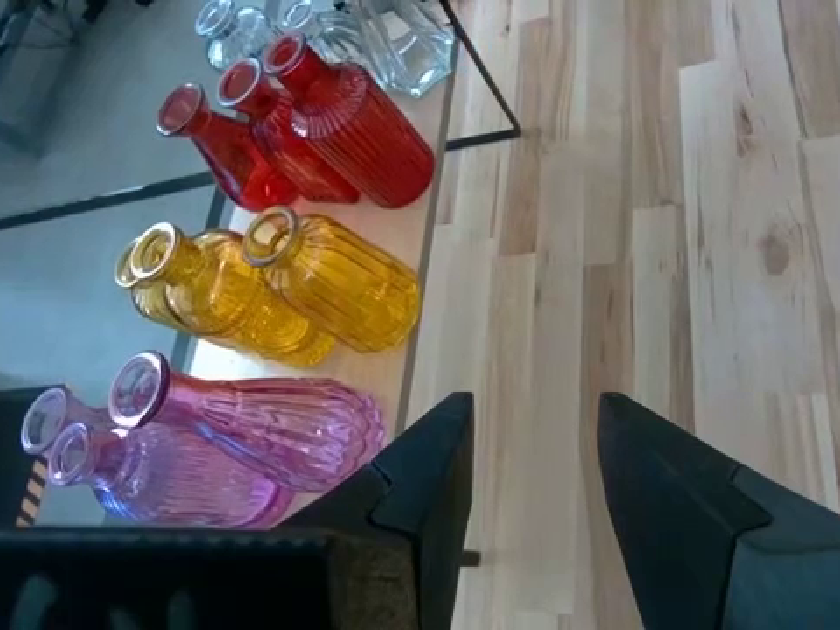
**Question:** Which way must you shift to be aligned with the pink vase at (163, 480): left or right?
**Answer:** Left.

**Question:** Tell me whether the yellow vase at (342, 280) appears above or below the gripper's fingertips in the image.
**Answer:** Above.

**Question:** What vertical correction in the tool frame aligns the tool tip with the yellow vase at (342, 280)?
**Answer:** 3.1 cm down.

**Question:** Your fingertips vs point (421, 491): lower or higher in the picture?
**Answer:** Higher.

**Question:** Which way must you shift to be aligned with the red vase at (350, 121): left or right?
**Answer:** Left.

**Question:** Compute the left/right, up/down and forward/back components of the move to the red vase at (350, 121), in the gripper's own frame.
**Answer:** 9.6 cm left; 5.1 cm up; 26.3 cm forward.

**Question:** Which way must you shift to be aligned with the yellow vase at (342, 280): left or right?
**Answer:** Left.

